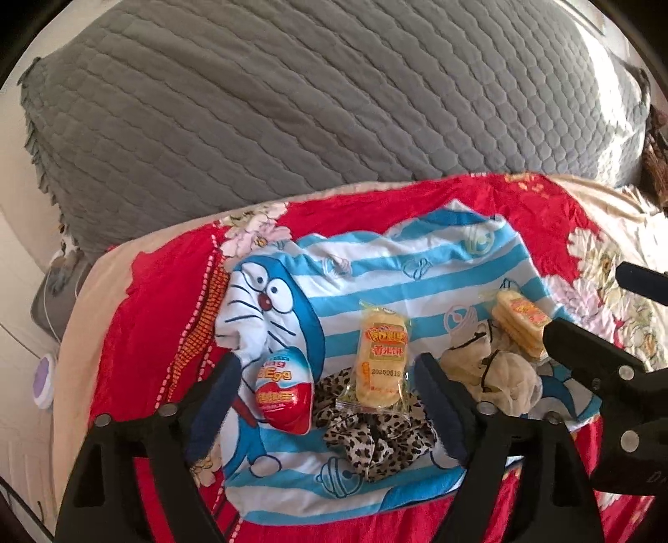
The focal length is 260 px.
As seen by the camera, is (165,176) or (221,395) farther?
(165,176)

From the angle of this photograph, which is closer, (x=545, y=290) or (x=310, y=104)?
(x=545, y=290)

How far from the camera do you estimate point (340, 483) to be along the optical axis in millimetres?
147

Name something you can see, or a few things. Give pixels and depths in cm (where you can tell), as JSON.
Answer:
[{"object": "white cable", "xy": [46, 300]}, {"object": "leopard-print scrunchie", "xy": [376, 439], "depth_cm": 16.5}, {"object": "cream scrunchie", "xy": [489, 372], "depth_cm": 14.2}, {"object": "red-and-white chocolate egg", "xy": [286, 391], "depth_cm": 17.4}, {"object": "red floral bedspread", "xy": [167, 301], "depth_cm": 28.1}, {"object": "large grey quilted pillow", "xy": [292, 96], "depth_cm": 31.7}]

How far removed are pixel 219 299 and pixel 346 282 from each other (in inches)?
5.69

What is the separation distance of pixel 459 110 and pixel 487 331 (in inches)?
16.32

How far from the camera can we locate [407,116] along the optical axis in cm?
35.4

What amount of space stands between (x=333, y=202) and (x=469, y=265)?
0.680 feet

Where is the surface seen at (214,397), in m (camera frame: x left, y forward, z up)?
(0.043, 0.083, -0.041)

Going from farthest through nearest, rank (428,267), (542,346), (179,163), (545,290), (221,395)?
(179,163) → (428,267) → (545,290) → (542,346) → (221,395)

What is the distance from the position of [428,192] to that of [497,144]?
0.25 m

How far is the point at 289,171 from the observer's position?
40.5 centimetres

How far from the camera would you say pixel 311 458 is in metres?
0.17

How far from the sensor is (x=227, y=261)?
1.017 ft

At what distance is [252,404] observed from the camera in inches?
7.38

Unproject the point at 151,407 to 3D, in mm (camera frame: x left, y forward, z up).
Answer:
(186, 199, -126)

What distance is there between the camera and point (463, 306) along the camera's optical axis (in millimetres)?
233

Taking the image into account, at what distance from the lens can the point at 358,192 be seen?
1.299 feet
